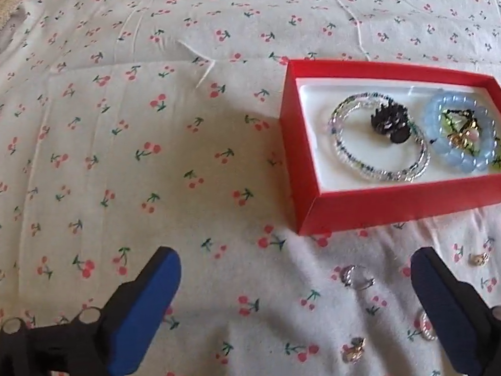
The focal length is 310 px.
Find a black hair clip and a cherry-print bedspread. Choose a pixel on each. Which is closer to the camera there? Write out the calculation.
Black hair clip: pixel (391, 118), depth ≈ 17.5 cm
Cherry-print bedspread: pixel (116, 127), depth ≈ 19.7 cm
Comparison: 17.5 < 19.7
Closer to the camera: black hair clip
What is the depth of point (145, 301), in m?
0.079
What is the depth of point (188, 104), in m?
0.212
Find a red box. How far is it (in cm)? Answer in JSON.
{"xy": [321, 211], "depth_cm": 15.3}
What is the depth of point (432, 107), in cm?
19.8
